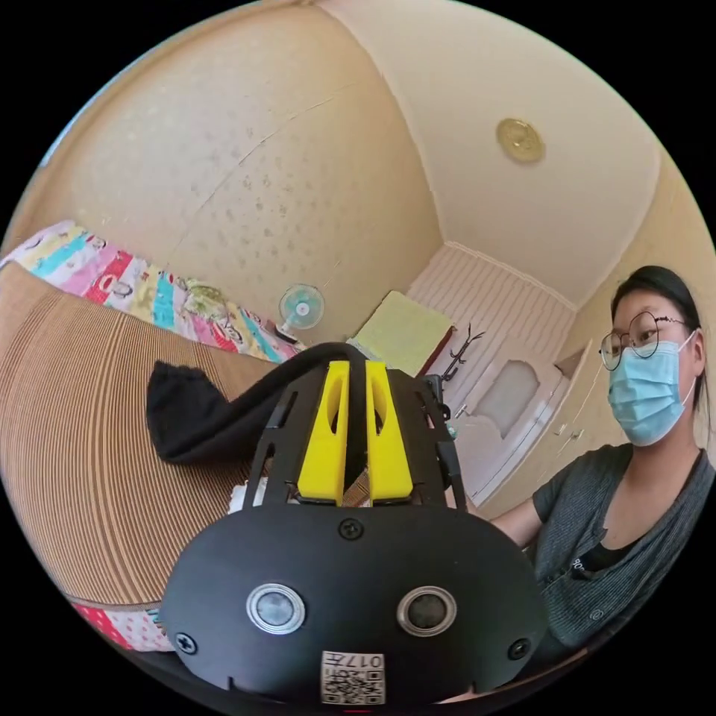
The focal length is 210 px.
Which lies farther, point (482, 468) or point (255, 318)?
point (482, 468)

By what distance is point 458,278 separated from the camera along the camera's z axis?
2924 mm

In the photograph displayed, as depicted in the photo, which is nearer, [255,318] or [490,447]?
[255,318]

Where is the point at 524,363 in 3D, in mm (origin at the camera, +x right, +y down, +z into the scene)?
(2226, -17, 2390)

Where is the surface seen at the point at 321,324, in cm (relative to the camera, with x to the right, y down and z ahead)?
(-48.5, -47.1, 242.5)

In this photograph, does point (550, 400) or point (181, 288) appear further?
point (550, 400)

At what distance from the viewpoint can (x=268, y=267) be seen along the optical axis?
5.298ft

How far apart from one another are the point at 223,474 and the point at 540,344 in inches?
135.26

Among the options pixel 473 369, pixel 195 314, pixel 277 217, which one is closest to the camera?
pixel 195 314

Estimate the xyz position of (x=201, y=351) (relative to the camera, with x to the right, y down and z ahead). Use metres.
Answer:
(-0.695, -0.056, 0.744)

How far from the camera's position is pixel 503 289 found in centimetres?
264.7

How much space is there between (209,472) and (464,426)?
2.78m

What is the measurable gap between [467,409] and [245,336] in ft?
8.41

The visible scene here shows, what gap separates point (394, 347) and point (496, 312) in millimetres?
1610

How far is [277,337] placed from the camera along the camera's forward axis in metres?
1.69

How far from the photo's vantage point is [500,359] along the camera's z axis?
97.86 inches

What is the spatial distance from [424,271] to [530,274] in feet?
5.68

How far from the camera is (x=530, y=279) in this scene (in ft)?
8.23

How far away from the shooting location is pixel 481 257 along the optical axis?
2.88 metres

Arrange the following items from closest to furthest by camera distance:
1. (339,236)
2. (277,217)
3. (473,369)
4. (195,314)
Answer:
(195,314) → (277,217) → (339,236) → (473,369)

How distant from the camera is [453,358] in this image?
2645mm

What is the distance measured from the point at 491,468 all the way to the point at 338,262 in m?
3.16

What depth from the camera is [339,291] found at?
7.654ft
